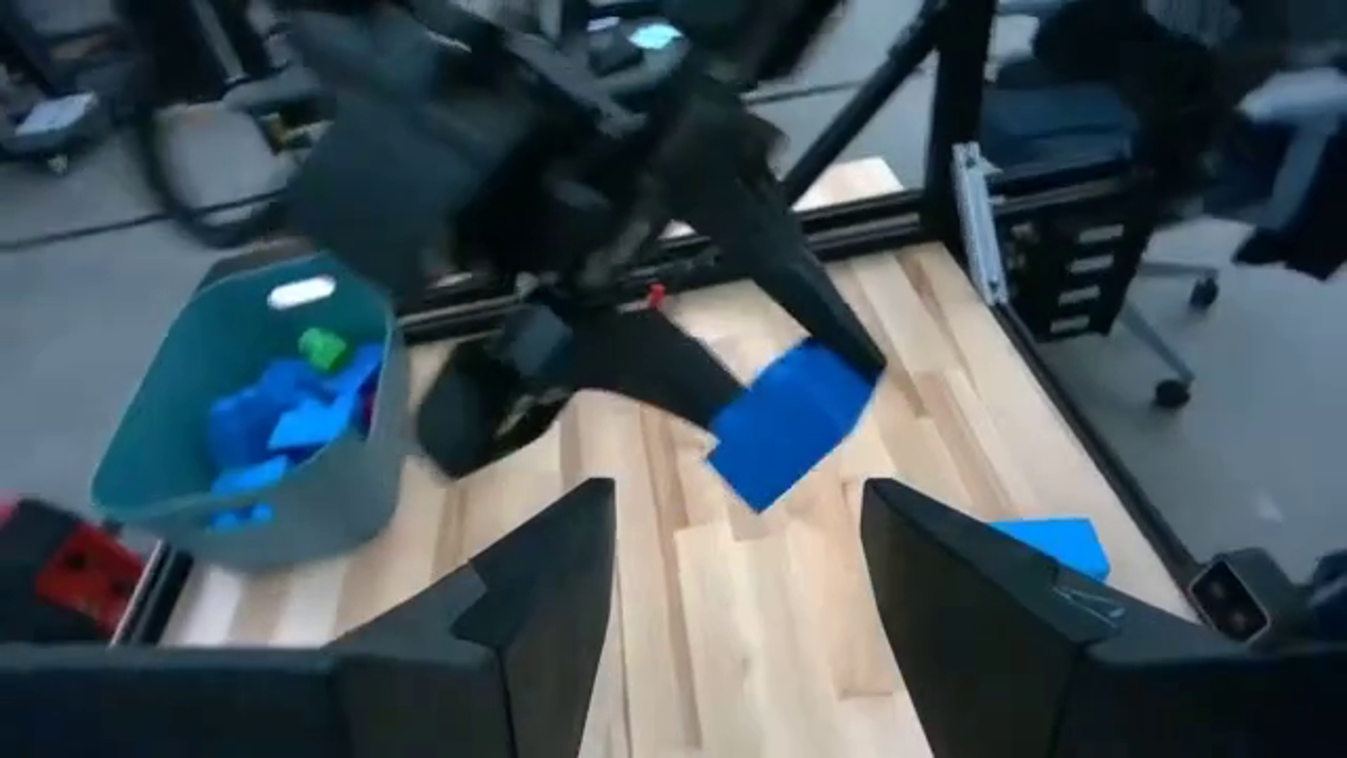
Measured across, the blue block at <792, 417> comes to 2.3 cm.
